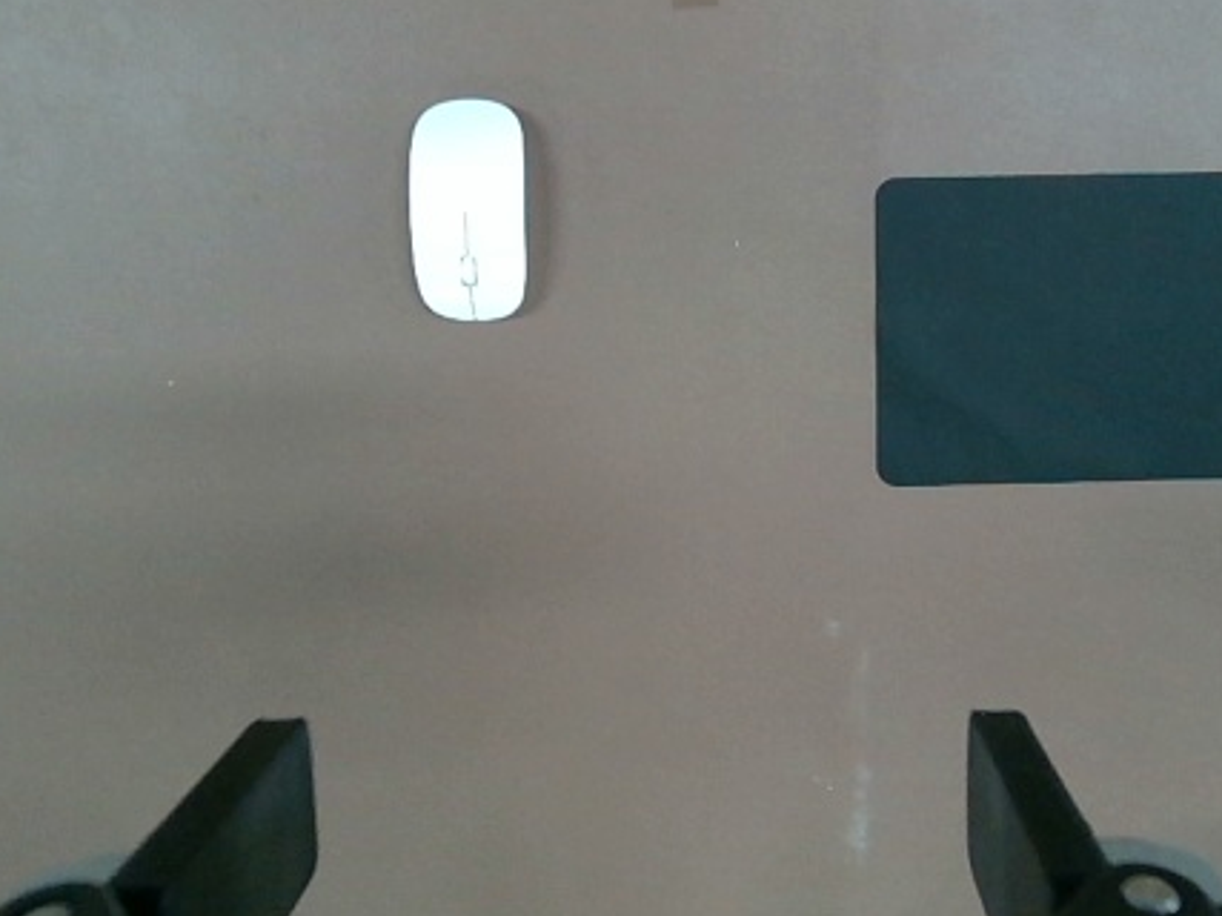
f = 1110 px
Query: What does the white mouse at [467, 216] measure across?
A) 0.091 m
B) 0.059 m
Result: B
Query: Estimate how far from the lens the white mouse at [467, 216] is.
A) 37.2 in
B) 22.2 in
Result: B
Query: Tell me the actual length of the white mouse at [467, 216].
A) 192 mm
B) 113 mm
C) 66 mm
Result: B
